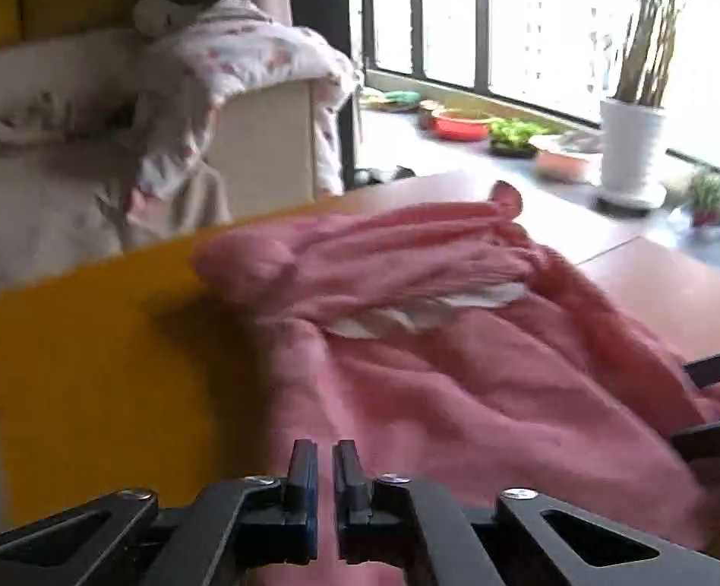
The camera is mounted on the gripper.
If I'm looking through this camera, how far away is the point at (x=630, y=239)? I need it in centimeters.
About 53.5 centimeters.
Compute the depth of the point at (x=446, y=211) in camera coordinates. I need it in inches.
17.2 inches or so.
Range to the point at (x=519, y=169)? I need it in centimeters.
I'd estimate 250.3 centimeters.
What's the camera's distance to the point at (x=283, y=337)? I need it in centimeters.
Approximately 33.2 centimeters.
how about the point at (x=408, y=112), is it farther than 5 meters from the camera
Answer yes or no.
No
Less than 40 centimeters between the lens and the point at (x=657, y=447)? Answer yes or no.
Yes
